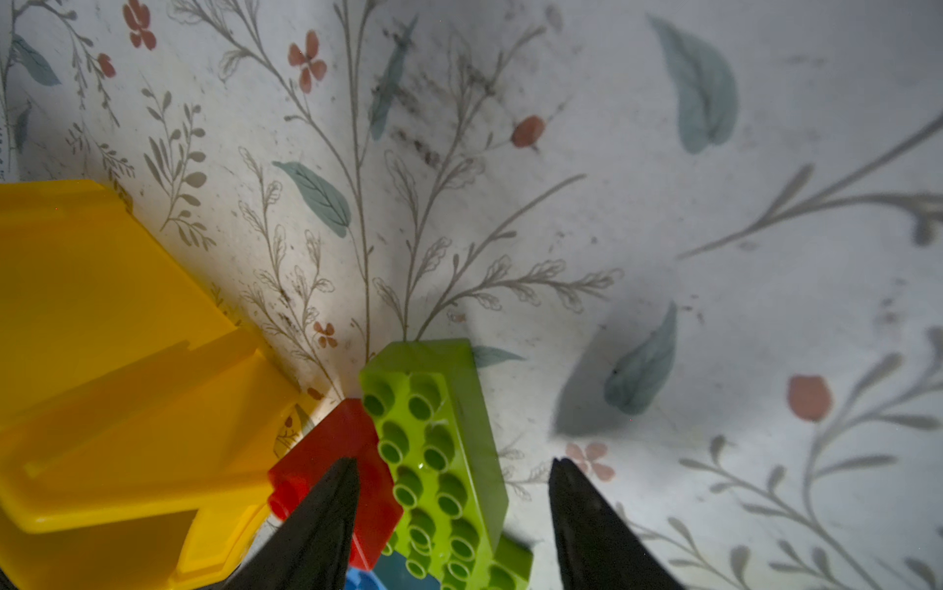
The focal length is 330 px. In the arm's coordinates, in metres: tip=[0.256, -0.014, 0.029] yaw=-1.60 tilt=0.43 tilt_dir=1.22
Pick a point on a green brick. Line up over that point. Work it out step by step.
Green brick: at (433, 434)
Going straight down, the gripper lands at: (463, 470)
Gap right in the picture ~ -0.009 m
Gap up in the picture ~ 0.010 m
Picture right, in the arm's axes = (cos(yaw), sin(yaw)) = (cos(-1.60), sin(-1.60)) = (-0.029, -1.000)
Picture up, in the arm's axes = (-sin(yaw), cos(yaw)) = (1.000, -0.029)
Move = gap right * picture right + gap up * picture up = -0.009 * (-0.029, -1.000) + 0.010 * (1.000, -0.029) = (0.010, 0.009) m
New position = tip + move = (0.256, -0.014) + (0.010, 0.009) = (0.266, -0.005) m
Length of the move = sqrt(0.010**2 + 0.009**2) = 0.013 m
Lined up before moving (within 0.02 m)? 0.013 < 0.02, so yes
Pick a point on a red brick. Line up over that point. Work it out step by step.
Red brick: at (331, 449)
Going straight down, the gripper lands at: (463, 470)
Gap right in the picture ~ -0.047 m
Gap up in the picture ~ -0.007 m (measured in the arm's xy plane; from this camera angle, the point appears above the landing spot)
Picture right, in the arm's axes = (cos(yaw), sin(yaw)) = (cos(-1.60), sin(-1.60)) = (-0.029, -1.000)
Picture up, in the arm's axes = (-sin(yaw), cos(yaw)) = (1.000, -0.029)
Move = gap right * picture right + gap up * picture up = -0.047 * (-0.029, -1.000) + (-0.007) * (1.000, -0.029) = (-0.006, 0.047) m
New position = tip + move = (0.256, -0.014) + (-0.006, 0.047) = (0.250, 0.033) m
Length of the move = sqrt((-0.006)**2 + 0.047**2) = 0.047 m
Lined up before moving (within 0.02 m)? 0.047 >= 0.02, so no
